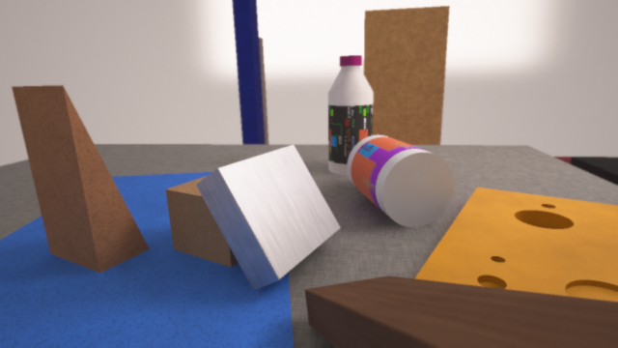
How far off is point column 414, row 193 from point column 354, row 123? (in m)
0.186 m

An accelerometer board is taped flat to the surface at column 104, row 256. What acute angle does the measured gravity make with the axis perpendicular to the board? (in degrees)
90 degrees

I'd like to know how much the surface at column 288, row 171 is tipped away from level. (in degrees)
57 degrees

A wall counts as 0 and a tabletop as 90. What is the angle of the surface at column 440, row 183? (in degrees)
0 degrees

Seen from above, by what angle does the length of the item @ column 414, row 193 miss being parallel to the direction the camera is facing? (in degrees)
11 degrees

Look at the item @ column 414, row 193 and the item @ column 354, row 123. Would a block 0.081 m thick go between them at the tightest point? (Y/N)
N

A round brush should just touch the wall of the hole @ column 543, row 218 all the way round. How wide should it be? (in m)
0.040 m

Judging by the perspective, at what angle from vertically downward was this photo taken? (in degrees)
75 degrees

